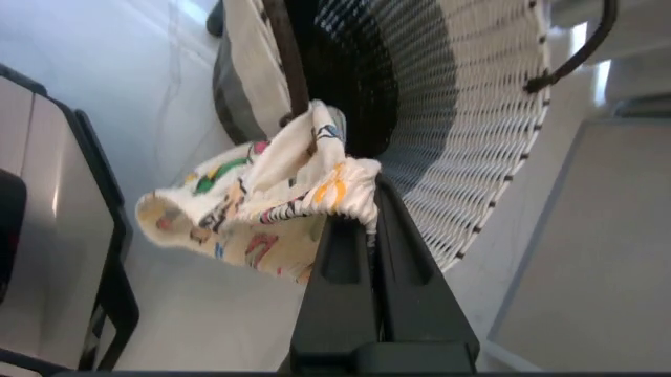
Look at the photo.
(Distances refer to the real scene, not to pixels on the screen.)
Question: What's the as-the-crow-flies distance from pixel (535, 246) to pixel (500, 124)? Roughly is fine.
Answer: 83 cm

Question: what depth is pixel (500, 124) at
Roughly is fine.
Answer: 42 cm

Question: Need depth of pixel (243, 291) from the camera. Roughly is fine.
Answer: 67 cm

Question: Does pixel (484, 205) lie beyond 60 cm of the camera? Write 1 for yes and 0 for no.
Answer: 0

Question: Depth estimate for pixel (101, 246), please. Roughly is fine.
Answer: 42 cm

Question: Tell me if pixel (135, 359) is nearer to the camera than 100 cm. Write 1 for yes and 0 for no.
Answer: 1

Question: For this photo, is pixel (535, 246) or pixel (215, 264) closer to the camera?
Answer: pixel (215, 264)

